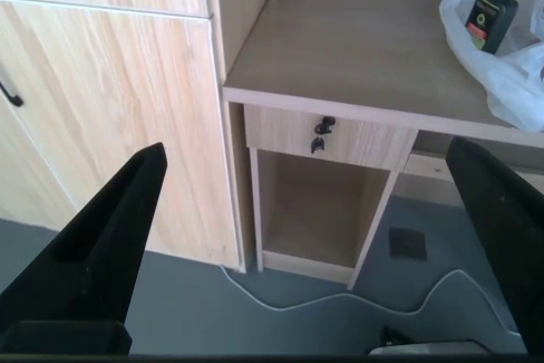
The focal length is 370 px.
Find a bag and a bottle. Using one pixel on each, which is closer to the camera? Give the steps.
Bag: pixel (532, 76), depth ≈ 46.1 cm
Bottle: pixel (495, 9), depth ≈ 54.6 cm
Comparison: 46.1 < 54.6
Closer: bag
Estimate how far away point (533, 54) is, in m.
0.450
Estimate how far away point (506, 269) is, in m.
0.098
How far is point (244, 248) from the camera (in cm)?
90.2
